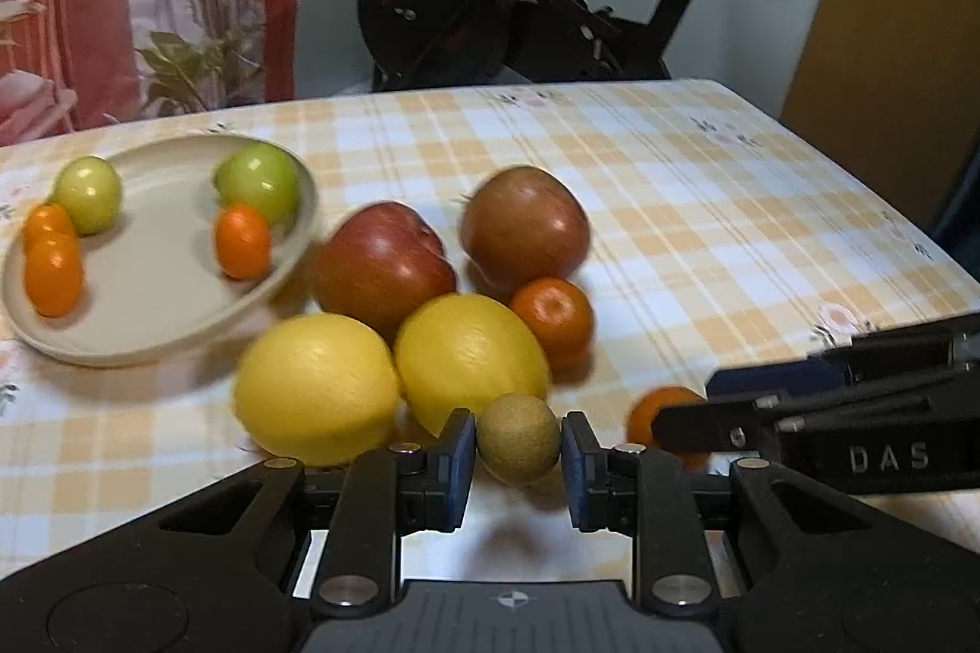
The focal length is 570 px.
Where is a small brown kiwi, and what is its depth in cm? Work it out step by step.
Position in the image: (518, 436)
Opposite edges: (518, 394), (518, 488)
Apparent size = 488 - 394 = 94 px
Real size ≈ 2.5 cm
Depth = focal length · real size / apparent size = 570 · 2.5 / 94 = 15.2 cm
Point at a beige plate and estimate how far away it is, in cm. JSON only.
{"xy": [148, 299], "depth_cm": 25.0}
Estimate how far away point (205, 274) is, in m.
0.268
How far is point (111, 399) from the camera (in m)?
0.207
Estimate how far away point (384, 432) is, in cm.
19.5
